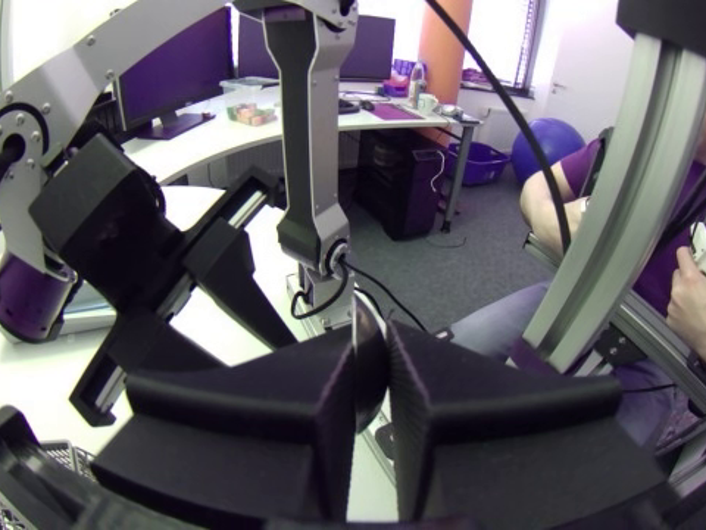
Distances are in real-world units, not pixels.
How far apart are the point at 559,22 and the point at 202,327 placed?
3.76 m

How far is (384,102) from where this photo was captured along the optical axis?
1742 millimetres

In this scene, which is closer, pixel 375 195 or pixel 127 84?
pixel 127 84

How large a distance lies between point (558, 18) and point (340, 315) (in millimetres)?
3669

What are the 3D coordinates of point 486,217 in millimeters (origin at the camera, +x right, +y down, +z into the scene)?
(952, -335, 2237)

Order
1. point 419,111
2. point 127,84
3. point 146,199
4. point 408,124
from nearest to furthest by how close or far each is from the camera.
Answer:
point 146,199 → point 127,84 → point 408,124 → point 419,111

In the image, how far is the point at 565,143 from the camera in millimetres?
2131

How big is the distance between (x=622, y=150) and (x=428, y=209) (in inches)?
72.48

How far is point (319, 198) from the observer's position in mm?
344

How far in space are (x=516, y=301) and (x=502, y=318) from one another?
0.07 meters

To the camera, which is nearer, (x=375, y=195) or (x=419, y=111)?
(x=419, y=111)

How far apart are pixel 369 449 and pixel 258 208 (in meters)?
0.30

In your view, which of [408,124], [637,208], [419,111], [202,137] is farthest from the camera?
[419,111]

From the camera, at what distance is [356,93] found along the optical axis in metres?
1.88

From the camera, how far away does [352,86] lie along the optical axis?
2.02 meters

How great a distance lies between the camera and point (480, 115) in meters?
2.83

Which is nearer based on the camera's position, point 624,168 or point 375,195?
point 624,168

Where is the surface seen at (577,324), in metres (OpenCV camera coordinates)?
(0.092, 0.027, 0.114)

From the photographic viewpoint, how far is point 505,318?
63.7 cm

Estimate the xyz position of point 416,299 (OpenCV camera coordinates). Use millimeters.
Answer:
(303, 167, 1567)

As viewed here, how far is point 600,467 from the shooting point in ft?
0.09

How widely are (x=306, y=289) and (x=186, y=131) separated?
3.754 ft

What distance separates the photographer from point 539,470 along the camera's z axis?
0.106ft
